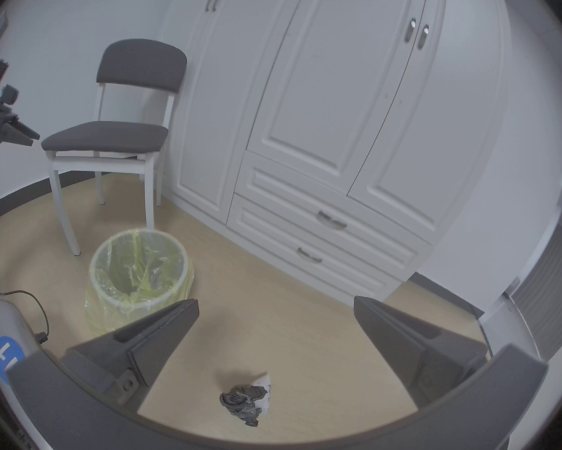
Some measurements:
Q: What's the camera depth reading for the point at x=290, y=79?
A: 43.9 centimetres
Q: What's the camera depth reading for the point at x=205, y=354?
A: 39.4 centimetres
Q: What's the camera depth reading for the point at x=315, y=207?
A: 59.7 centimetres
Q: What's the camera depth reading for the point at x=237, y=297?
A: 59.6 centimetres
